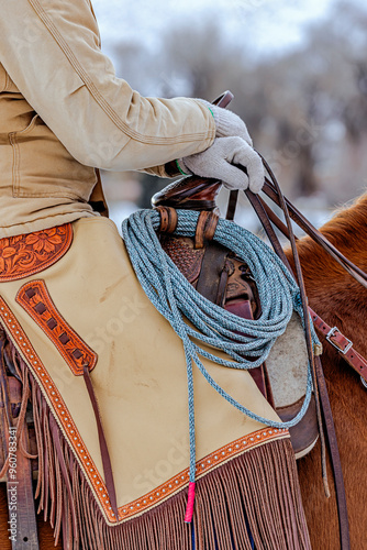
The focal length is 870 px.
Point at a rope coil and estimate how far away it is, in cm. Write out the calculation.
Pixel: (210, 314)
Edges: (155, 210), (287, 426)
Apparent span = sqrt((287 - 155)^2 + (426 - 210)^2) = 253 px
Physical span ≈ 39.2 cm
Distance from the camera = focal length * physical span / apparent span = 870 * 39.2 / 253 = 134.8 cm
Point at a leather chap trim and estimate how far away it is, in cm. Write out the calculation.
Pixel: (55, 326)
Edges: (23, 285), (89, 370)
Apparent span = sqrt((89 - 23)^2 + (370 - 285)^2) = 108 px
Physical span ≈ 16.1 cm
Distance from the camera = focal length * physical span / apparent span = 870 * 16.1 / 108 = 129.7 cm
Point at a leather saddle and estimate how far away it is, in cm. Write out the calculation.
Pixel: (237, 299)
Edges: (169, 185), (317, 438)
Apparent span = sqrt((317 - 169)^2 + (438 - 185)^2) = 293 px
Physical span ≈ 47.5 cm
Distance from the camera = focal length * physical span / apparent span = 870 * 47.5 / 293 = 141.0 cm
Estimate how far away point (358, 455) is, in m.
1.404
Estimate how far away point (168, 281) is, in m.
1.323
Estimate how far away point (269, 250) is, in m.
1.444
